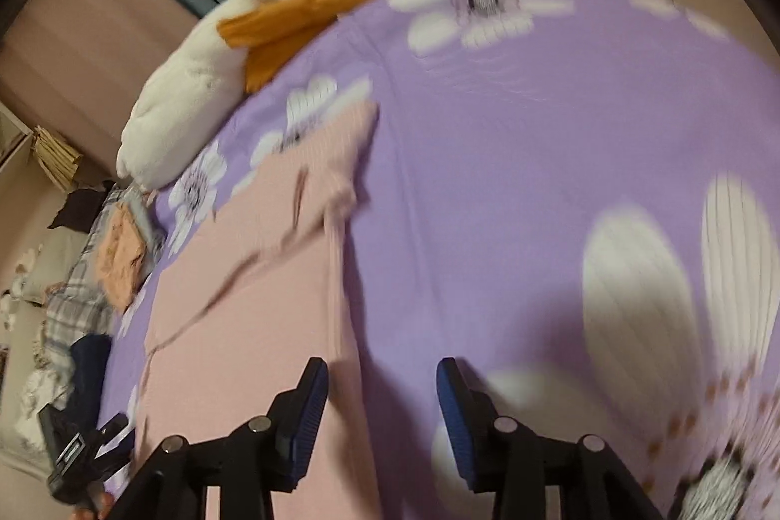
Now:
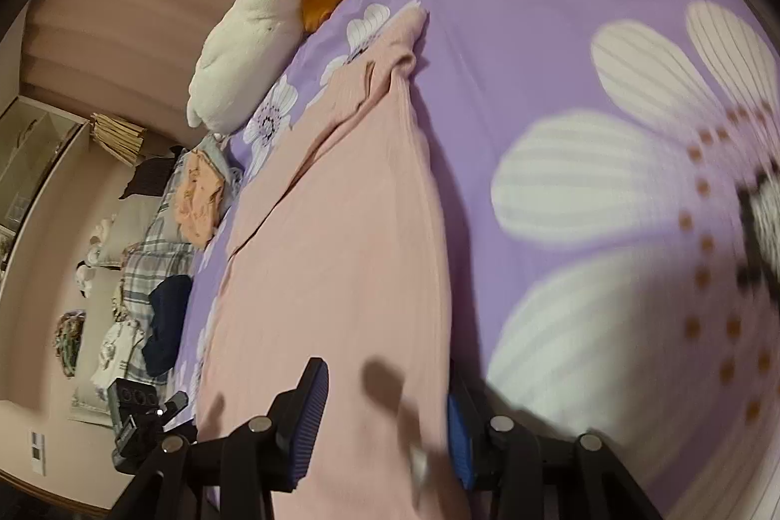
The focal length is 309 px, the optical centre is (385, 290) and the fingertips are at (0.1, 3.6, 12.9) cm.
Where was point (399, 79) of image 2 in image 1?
[333, 229]
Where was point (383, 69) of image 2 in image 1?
[315, 204]
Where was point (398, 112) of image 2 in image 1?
[328, 272]
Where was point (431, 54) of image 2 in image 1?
[374, 186]
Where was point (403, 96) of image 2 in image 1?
[336, 253]
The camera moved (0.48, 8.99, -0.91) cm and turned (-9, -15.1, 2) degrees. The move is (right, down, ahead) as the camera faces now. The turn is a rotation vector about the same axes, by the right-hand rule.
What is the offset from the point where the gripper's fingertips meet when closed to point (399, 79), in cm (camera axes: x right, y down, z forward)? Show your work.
In image 1: (333, 229)
Lens distortion: too large to triangulate
Estimated depth ≈ 18.9 cm
Right of the camera ≈ 1.1 cm
Down from the camera ≈ -15.6 cm
Offset = (right, down, depth) − fingertips = (1.1, -15.6, 18.9) − (0.1, 3.6, 12.9) = (1.0, -19.2, 6.0) cm
Would the fingertips close on that exact spot? no
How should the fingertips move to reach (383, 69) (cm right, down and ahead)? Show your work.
In image 1: (315, 204)
Lens distortion: too large to triangulate
Estimated depth ≈ 21.9 cm
Right of the camera ≈ -0.2 cm
Down from the camera ≈ -19.3 cm
Offset = (right, down, depth) − fingertips = (-0.2, -19.3, 21.9) − (0.1, 3.6, 12.9) = (-0.3, -22.9, 9.0) cm
Would the fingertips close on that exact spot? no
